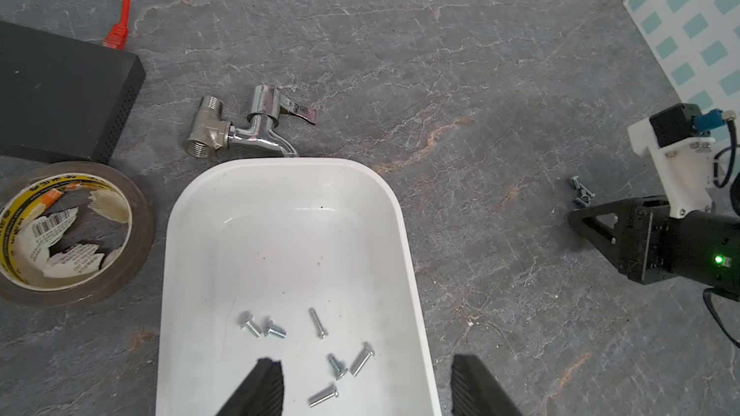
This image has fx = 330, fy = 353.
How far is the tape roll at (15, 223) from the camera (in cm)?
22.5
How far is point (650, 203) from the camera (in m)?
0.313
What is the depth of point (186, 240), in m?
0.222
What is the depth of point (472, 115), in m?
0.412
